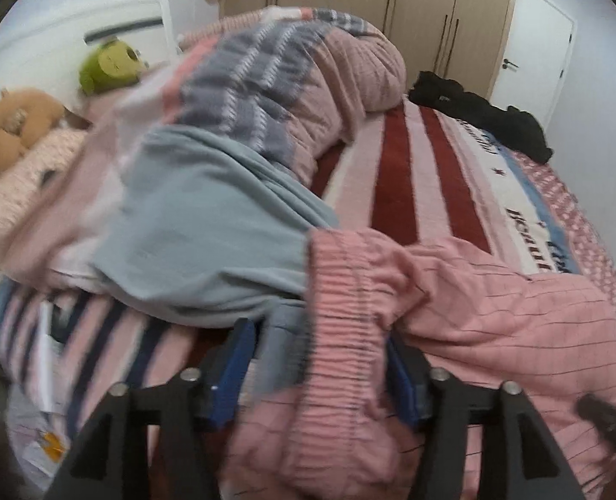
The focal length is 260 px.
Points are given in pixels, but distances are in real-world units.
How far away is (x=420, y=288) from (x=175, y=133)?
0.899 ft

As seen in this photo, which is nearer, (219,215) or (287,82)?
(219,215)

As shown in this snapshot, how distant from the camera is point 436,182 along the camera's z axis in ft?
1.534

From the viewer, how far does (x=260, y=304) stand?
224mm

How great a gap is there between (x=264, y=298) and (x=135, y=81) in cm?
102.7

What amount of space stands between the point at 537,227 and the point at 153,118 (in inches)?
28.99

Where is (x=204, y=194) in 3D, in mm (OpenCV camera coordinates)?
(-100, -54, 235)

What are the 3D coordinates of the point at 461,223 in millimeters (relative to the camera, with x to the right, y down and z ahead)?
(259, -47, 385)

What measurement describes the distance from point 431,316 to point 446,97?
1134 mm

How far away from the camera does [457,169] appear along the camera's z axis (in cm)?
51.9

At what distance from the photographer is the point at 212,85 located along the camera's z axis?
276 mm

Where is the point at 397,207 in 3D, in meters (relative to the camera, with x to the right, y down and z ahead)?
(0.144, -0.069, 0.401)

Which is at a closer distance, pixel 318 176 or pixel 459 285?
pixel 459 285

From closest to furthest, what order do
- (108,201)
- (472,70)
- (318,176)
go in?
(108,201) → (318,176) → (472,70)

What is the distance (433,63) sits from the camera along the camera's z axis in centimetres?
138.6

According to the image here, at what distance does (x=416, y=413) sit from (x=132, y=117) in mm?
460

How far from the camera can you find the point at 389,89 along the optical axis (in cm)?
63.2

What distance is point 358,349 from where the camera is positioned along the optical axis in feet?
0.281

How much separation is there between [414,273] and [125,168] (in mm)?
356

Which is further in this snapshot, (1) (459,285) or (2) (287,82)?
(2) (287,82)

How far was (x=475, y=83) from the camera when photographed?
1.379m

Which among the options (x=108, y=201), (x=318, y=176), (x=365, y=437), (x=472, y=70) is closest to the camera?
(x=365, y=437)

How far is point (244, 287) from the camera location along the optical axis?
0.224 m
